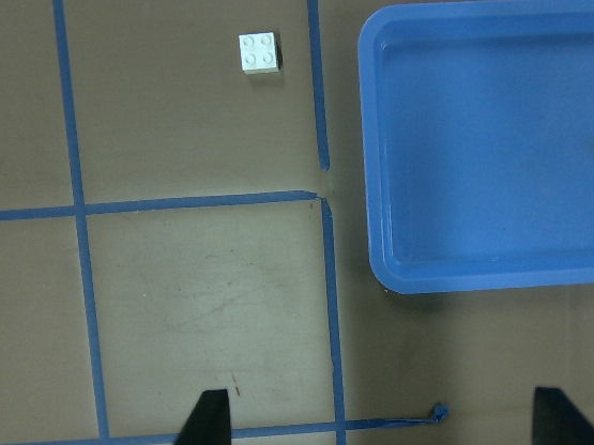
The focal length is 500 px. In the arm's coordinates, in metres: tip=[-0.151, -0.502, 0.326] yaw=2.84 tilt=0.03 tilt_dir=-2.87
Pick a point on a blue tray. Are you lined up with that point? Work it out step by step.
Blue tray: pixel (524, 138)
Going straight down, the gripper lands at: (349, 242)
Error right in the image ≈ 0.173 m
Error up in the image ≈ 0.103 m
Image right, in the arm's axes = (cos(yaw), sin(yaw)) = (cos(2.84), sin(2.84)) = (-0.955, 0.297)
Image up, in the arm's axes = (-sin(yaw), cos(yaw)) = (-0.297, -0.955)
Move = error right · image right + error up · image up = 0.173 · (-0.955, 0.297) + 0.103 · (-0.297, -0.955) = (-0.196, -0.047) m
Goal = tip + move = (-0.151, -0.502) + (-0.196, -0.047) = (-0.347, -0.549) m
Length of the move = √((-0.196)² + (-0.047)²) = 0.202 m
Lined up (within 0.02 m)? 0.202 ≥ 0.02, so no
